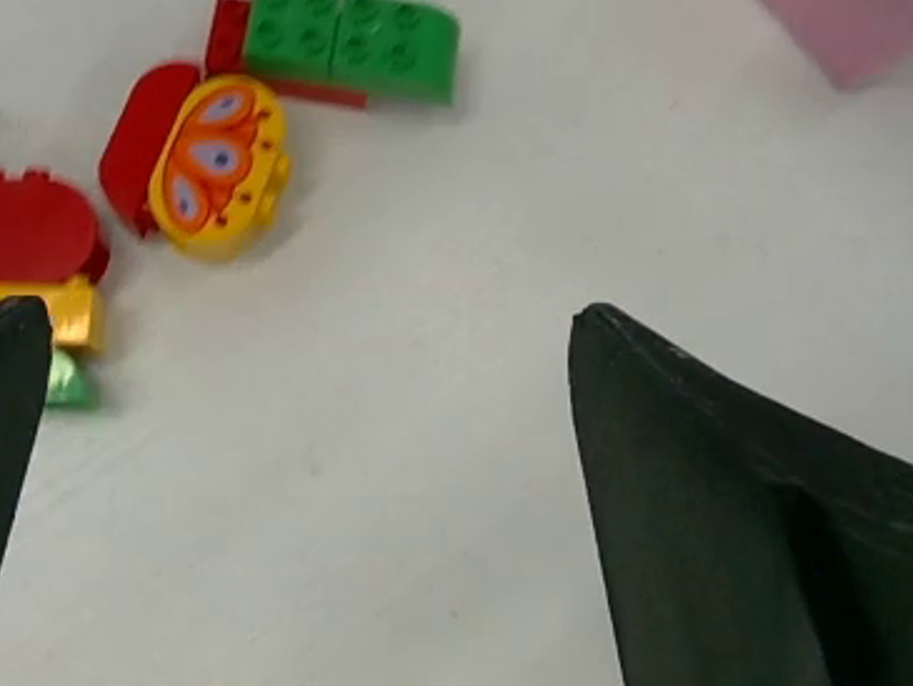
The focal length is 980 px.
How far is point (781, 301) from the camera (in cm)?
37.5
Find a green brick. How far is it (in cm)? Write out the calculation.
Pixel: (393, 46)
Edge pixels: (335, 38), (456, 58)
Size in the image = √((456 − 335)² + (58 − 38)²) = 123 px
Real size ≈ 4.5 cm
Distance from the camera = focal length × real size / size in the image = 980 × 4.5 / 123 = 35.9 cm
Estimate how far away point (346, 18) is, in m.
0.353
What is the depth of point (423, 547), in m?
0.341
